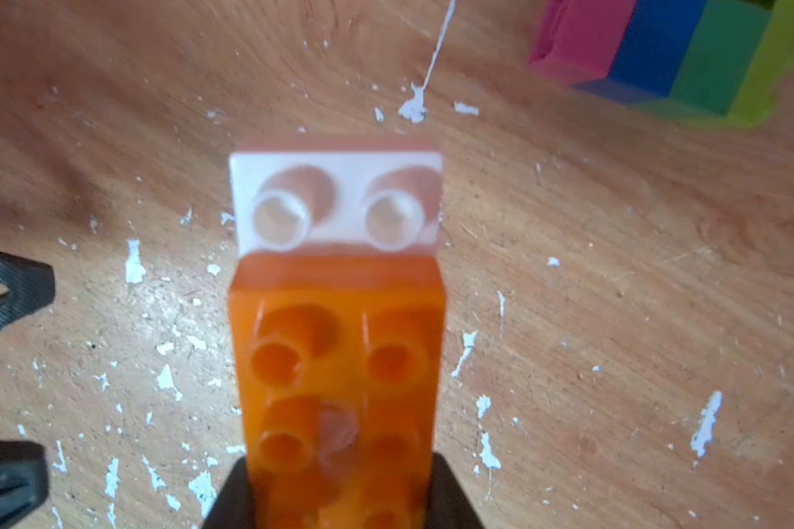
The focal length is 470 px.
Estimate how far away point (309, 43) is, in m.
0.19
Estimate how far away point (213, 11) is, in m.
0.19
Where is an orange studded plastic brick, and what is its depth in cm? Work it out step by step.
Location: (337, 321)
Endpoints: (243, 425), (433, 427)
Apparent size = √((433 - 243)² + (427 - 425)²) = 190 px
Real size ≈ 3.1 cm
Depth = focal length · real size / apparent size = 470 · 3.1 / 190 = 7.7 cm
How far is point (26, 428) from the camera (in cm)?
23.4
